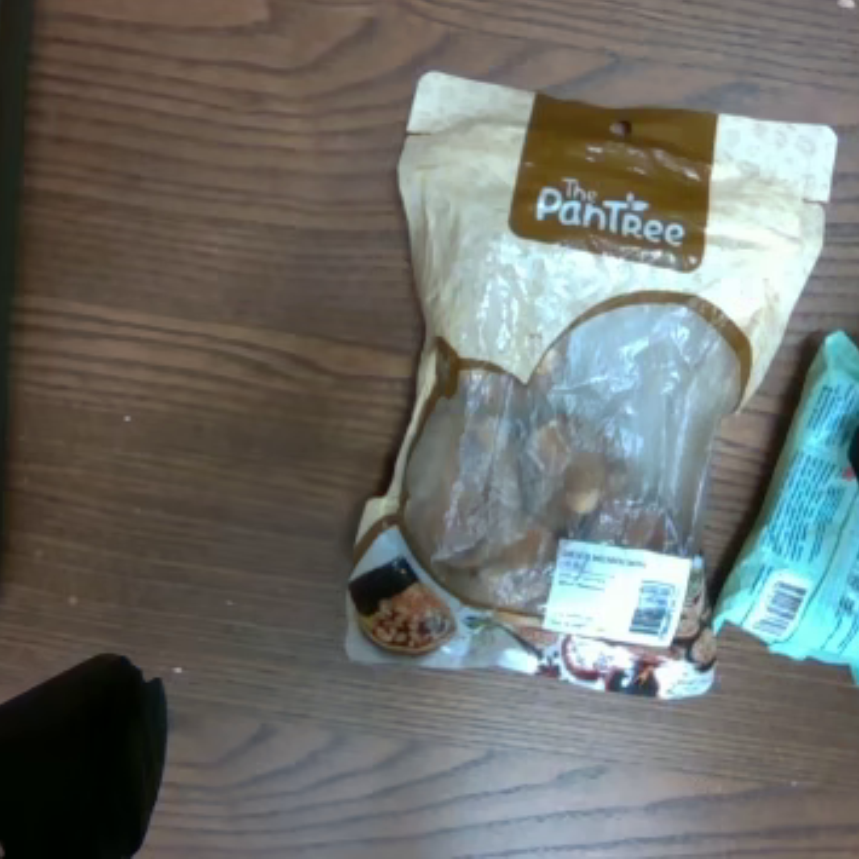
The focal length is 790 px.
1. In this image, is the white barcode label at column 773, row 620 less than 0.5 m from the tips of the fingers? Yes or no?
Yes
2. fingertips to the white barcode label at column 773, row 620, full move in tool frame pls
Right by 0.093 m, down by 0.130 m, forward by 0.171 m
